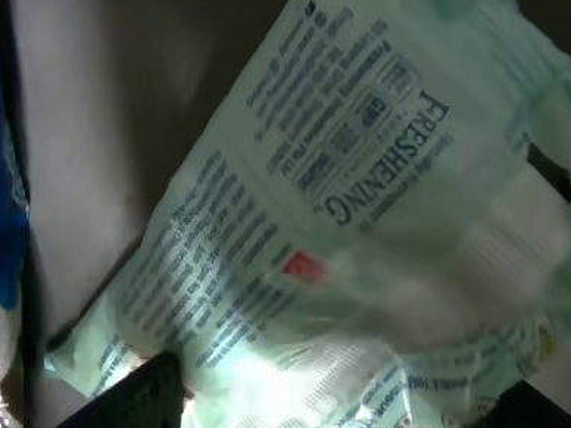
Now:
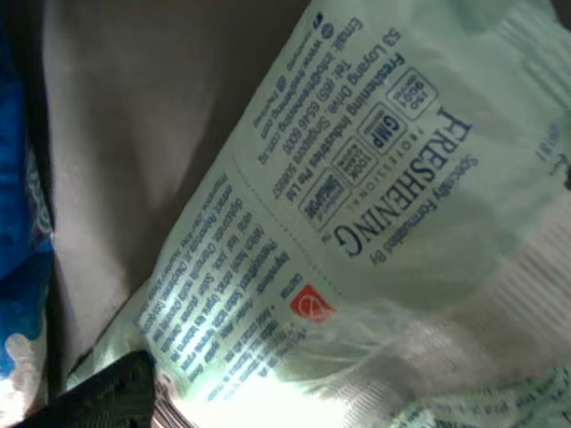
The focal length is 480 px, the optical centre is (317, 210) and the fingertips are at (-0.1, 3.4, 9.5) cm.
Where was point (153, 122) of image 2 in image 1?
[128, 98]
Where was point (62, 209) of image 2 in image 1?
[37, 183]
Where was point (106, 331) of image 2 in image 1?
[90, 307]
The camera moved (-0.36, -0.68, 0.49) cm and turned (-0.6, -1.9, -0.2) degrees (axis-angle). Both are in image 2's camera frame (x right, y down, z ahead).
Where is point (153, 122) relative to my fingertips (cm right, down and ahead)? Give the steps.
Same point in image 1: (128, 98)
Lens distortion: small
Corrected for the turn = (128, 98) rotated by (0.6, 1.9, 0.2) degrees = (146, 93)
Parallax in y = 93 - 122 = -29 px
Pixels from centre = 93 - 210 = -117 px
Depth = (focal length * move down - pixels from centre * move ahead) / parallax = (480 * (-0.68) - (-117) * 0.49) / (-29) = (-326.4 - (-57.33)) / (-29) = -269.07 / (-29) = 9.3 cm
Right of the camera = (x - centre x) * depth / focal length = (153 - 317) * 9.3 / 480 = -3.2 cm
Down from the camera = (y - centre y) * depth / focal length = (122 - 210) * 9.3 / 480 = -1.7 cm
Offset = (right, down, depth) - fingertips = (-3.2, -1.7, 9.3) - (-0.1, 3.4, 9.5) = (-3.1, -5.1, -0.2) cm
Between the fingers? no
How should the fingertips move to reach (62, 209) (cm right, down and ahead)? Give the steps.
Same point in image 1: (37, 183)
Lens distortion: small
Corrected for the turn = (37, 183) rotated by (0.6, 1.9, 0.2) degrees = (58, 178)
Parallax in y = 178 - 209 = -31 px
Pixels from centre = 178 - 210 = -32 px
Depth = (focal length * move down - pixels from centre * move ahead) / parallax = (480 * (-0.68) - (-32) * 0.49) / (-31) = (-326.4 - (-15.68)) / (-31) = -310.72 / (-31) = 10.0 cm
Right of the camera = (x - centre x) * depth / focal length = (62 - 317) * 10.0 / 480 = -5.3 cm
Down from the camera = (y - centre y) * depth / focal length = (209 - 210) * 10.0 / 480 = 0.0 cm
Offset = (right, down, depth) - fingertips = (-5.3, 0.0, 10.0) - (-0.1, 3.4, 9.5) = (-5.2, -3.4, 0.5) cm
Between the fingers? no
